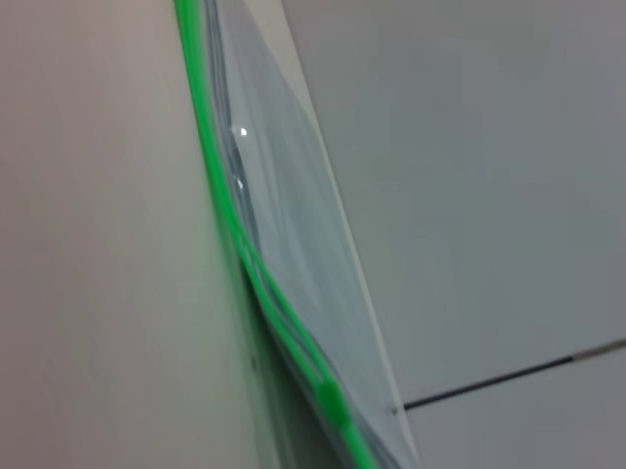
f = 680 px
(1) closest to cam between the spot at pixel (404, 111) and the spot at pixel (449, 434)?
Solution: The spot at pixel (449, 434)
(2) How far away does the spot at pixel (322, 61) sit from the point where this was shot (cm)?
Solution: 54.9 centimeters
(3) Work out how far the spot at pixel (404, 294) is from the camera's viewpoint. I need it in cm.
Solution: 46.9 centimeters
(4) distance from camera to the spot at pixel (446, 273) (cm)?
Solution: 46.6 centimeters
